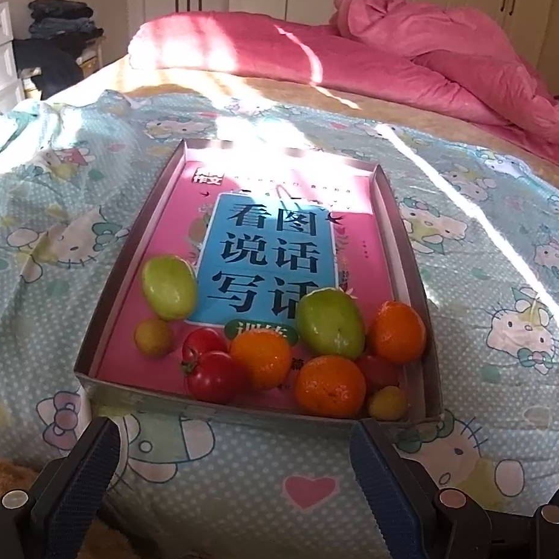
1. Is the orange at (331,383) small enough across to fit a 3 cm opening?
No.
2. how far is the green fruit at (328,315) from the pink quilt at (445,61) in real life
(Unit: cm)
90.2
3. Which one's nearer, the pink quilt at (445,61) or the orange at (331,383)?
orange
